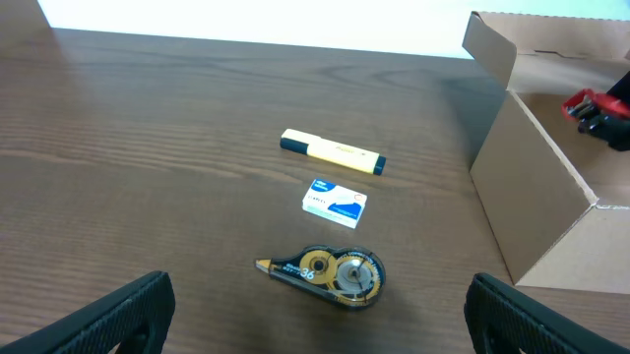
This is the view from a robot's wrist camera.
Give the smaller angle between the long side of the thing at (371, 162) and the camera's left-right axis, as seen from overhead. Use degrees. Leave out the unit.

21

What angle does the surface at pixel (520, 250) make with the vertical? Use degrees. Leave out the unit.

2

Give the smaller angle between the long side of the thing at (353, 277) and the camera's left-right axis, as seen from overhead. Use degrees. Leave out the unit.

6

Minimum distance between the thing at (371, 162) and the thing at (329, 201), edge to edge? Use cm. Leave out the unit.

4.3

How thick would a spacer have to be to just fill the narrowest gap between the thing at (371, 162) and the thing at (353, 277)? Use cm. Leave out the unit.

10.1

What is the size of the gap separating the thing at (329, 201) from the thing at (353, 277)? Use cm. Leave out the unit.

3.0

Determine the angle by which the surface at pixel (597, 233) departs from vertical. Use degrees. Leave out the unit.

1

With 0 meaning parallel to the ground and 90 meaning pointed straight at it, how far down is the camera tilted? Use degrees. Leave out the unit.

44

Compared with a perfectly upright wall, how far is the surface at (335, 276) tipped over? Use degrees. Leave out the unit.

80

